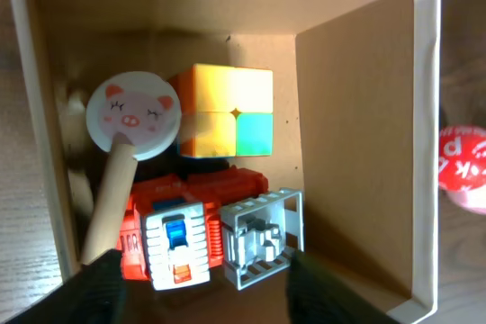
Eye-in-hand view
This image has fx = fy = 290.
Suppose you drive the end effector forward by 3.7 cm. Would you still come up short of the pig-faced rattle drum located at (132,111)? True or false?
true
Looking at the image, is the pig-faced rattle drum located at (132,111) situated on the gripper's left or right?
Confirmed: left.
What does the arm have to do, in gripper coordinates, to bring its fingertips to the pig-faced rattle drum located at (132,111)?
It's 3.2 cm to the left, 3.2 cm up and 6.8 cm forward in the gripper's frame.
